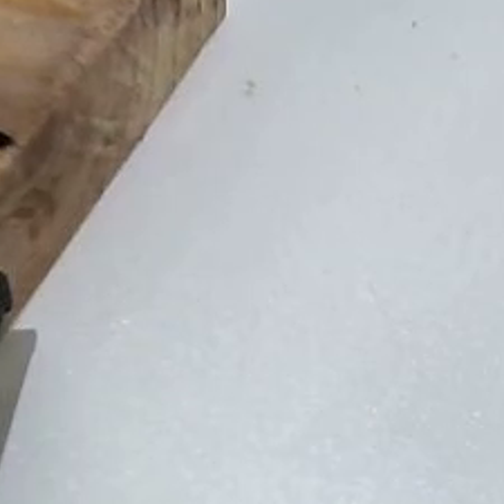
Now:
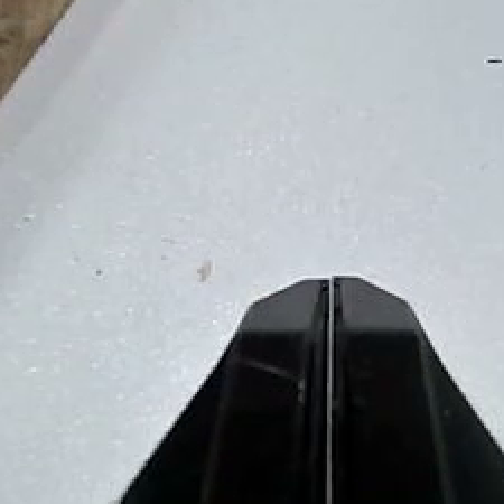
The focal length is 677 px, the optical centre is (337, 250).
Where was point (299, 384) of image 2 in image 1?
on the gripper
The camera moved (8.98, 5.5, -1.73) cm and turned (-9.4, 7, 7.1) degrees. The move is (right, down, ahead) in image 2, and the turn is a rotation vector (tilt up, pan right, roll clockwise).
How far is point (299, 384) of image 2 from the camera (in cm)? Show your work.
In image 1: it moves with the camera, so can't triangulate
Depth by eye ~ 7.4 cm
